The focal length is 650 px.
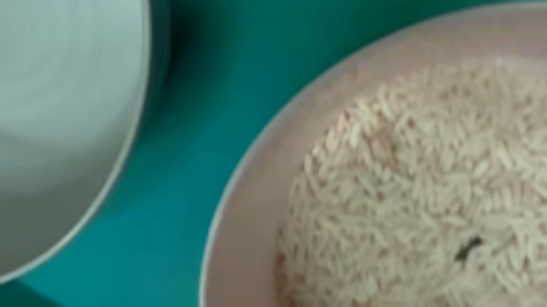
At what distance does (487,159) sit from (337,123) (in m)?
0.034

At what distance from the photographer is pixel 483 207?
15.0cm

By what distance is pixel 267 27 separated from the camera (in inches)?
6.38

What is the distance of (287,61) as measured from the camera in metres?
0.163

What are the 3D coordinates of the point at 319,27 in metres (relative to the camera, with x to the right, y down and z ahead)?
(0.011, -0.031, 0.160)

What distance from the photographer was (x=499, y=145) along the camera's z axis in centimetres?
14.7

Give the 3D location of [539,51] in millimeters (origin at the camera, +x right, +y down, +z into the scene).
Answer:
(52, -20, 133)

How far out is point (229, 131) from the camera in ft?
0.557

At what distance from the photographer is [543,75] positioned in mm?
139

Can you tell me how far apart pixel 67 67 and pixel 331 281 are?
0.285ft

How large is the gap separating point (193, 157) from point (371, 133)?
0.051 m

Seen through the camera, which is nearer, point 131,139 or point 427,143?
point 131,139

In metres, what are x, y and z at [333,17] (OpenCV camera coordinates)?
(0.014, -0.033, 0.159)

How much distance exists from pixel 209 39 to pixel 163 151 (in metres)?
0.033

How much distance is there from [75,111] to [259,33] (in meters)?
0.053

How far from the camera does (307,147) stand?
145mm

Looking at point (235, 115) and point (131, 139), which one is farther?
point (235, 115)

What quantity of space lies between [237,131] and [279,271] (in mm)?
39

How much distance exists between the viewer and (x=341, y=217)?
15.3 cm

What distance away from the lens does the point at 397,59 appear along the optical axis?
136 mm
